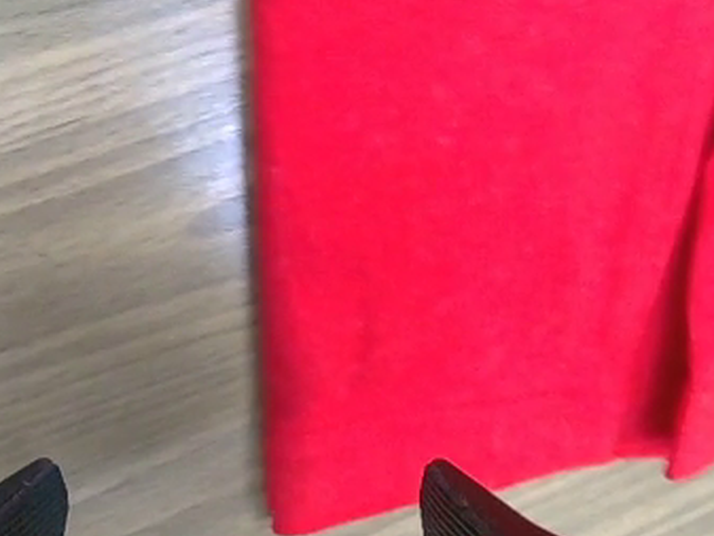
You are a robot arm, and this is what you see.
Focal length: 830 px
The red cloth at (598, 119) sits on which side of the fingers, left or right?
Right.
How far ahead of the fingertips is the red cloth, measured along the gripper's pointing direction? No need to be exact. Say it as you would aloud.
Seven centimetres.
